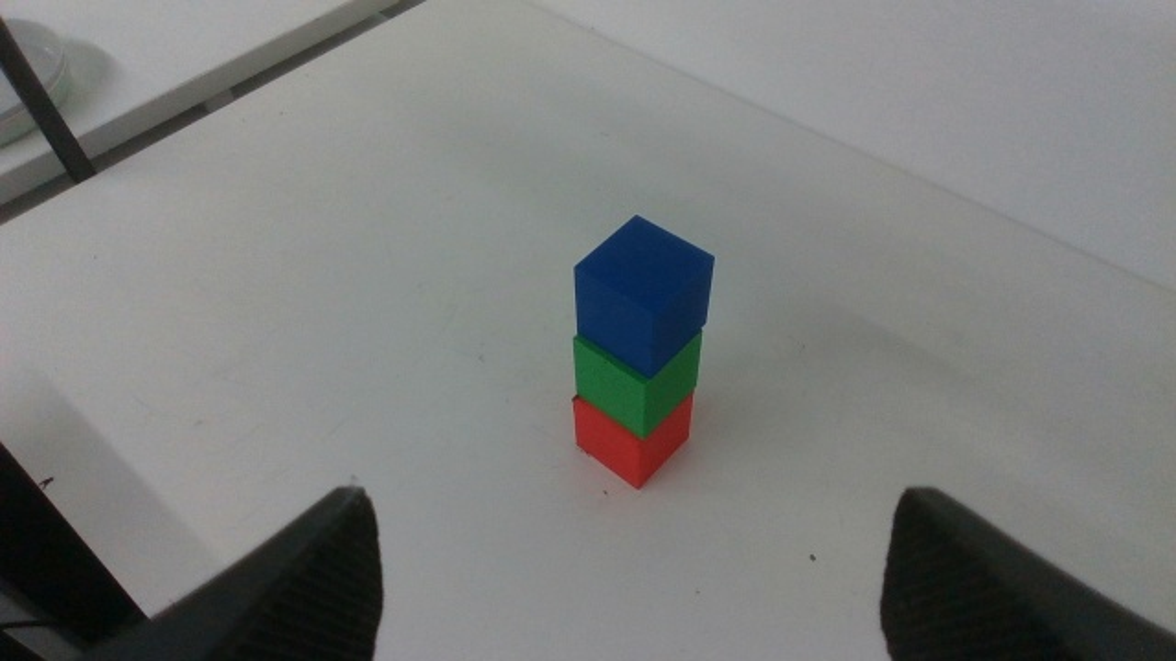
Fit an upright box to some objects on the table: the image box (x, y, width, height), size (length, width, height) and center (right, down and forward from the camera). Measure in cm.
red cube: [573, 393, 120, 95]; [6.7, 3.6, 4.6]; [2.7, 6.7, 48.6] cm

